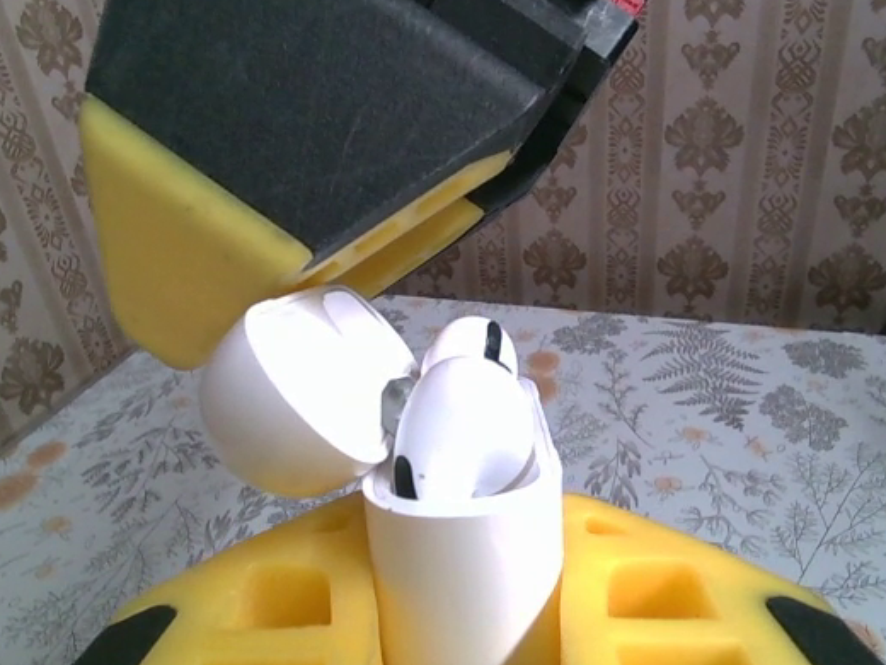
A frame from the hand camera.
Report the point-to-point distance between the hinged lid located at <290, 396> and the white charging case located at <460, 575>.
0.023 meters
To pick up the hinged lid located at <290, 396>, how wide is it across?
0.020 meters
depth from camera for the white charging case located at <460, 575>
0.061 meters
